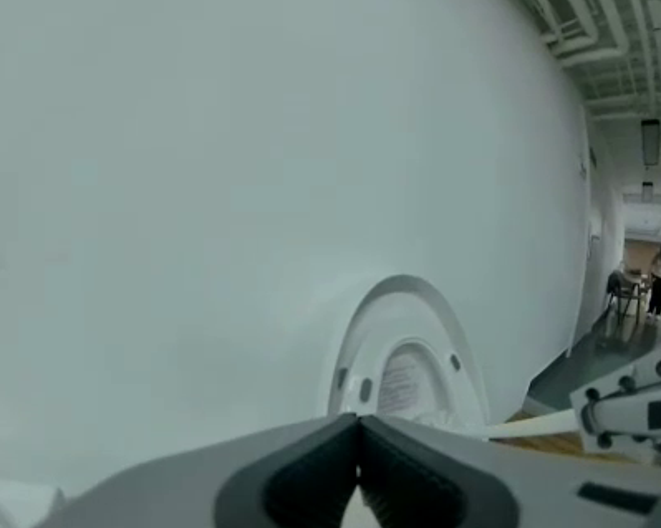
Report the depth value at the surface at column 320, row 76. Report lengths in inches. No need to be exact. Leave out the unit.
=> 17
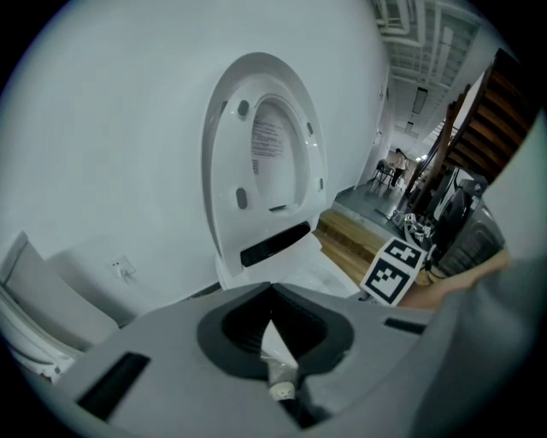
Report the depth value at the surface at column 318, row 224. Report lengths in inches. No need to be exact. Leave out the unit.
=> 47
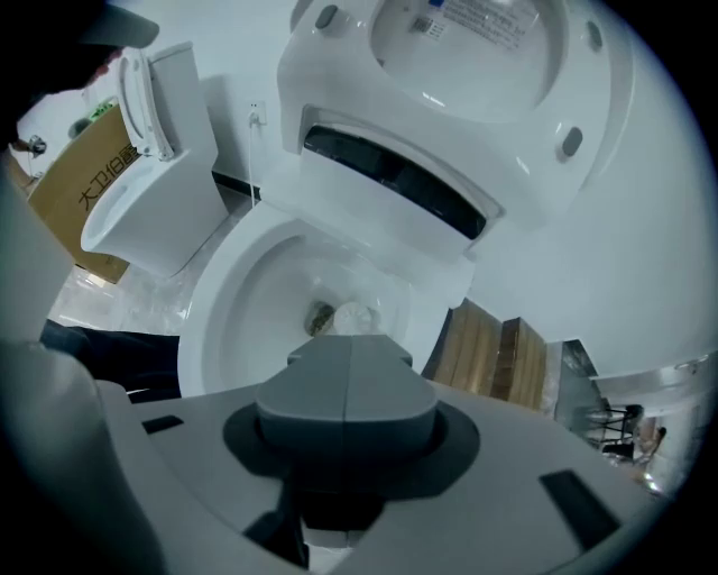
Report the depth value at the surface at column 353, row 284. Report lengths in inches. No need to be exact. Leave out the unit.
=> 16
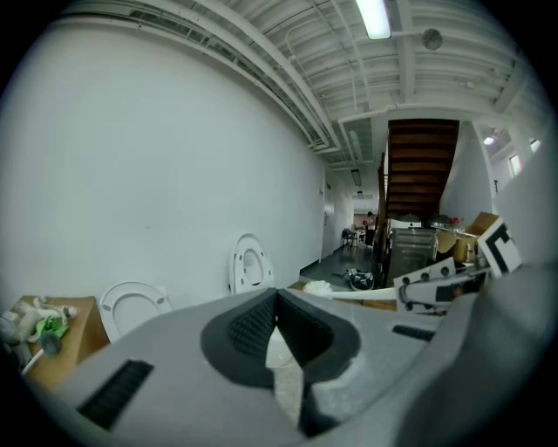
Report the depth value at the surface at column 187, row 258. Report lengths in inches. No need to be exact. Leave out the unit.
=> 30
